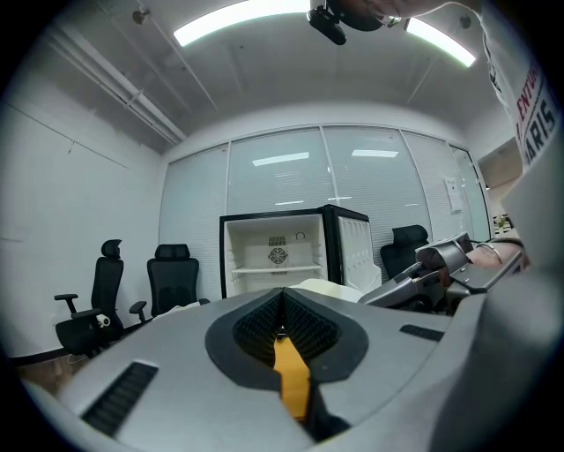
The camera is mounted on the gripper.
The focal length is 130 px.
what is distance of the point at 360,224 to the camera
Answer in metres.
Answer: Somewhere near 0.566m.
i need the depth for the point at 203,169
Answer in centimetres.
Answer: Depth: 141.7cm.
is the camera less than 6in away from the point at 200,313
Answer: Yep.
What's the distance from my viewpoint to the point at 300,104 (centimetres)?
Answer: Depth: 140.1cm.
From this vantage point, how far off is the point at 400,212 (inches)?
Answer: Its depth is about 40.8in.
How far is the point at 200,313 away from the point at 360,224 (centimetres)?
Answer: Somewhere around 65.5cm.
